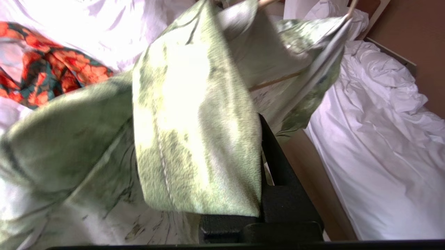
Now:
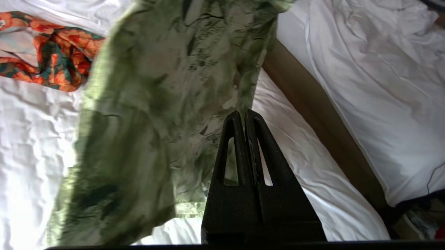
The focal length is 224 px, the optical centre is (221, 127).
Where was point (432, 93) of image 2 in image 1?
[425, 174]
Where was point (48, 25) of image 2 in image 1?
[46, 42]
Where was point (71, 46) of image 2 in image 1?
[64, 67]
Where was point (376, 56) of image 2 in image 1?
[371, 127]
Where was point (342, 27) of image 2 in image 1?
[341, 94]
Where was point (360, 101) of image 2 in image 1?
[354, 169]
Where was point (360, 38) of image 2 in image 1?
[356, 107]
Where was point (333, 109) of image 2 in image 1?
[325, 172]
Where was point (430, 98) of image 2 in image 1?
[423, 179]
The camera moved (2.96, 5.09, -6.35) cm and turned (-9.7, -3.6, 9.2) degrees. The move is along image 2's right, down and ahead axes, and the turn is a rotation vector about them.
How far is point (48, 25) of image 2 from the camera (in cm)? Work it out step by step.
Same point in image 1: (46, 42)
Lens distortion: small
With the camera's turn undone = (46, 42) rotated by (9.7, 3.6, -9.2) degrees = (42, 31)
Shift in x = 42 − 48 = -6 px, too small to triangulate
Estimated depth ≈ 75.4 cm
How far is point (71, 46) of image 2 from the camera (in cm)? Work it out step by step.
Same point in image 1: (64, 67)
Lens distortion: small
With the camera's turn undone = (64, 67) rotated by (9.7, 3.6, -9.2) degrees = (66, 54)
Shift in y = 54 − 46 = 8 px, too small to triangulate
Estimated depth ≈ 73.7 cm
